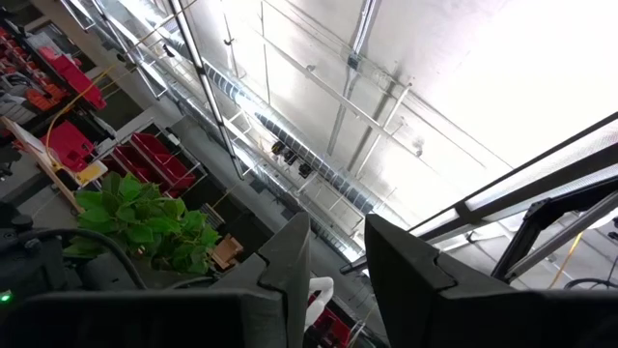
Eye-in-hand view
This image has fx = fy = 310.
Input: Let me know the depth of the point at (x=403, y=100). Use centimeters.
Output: Its depth is about 274.5 cm.
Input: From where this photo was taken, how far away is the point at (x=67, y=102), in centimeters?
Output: It's about 244.8 cm away.
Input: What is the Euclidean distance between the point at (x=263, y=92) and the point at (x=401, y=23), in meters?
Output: Approximately 2.574 m.
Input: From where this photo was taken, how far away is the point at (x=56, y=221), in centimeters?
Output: That's 250.5 cm.
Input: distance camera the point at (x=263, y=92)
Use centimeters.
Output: Roughly 440.2 cm.
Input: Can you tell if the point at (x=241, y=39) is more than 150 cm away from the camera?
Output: yes
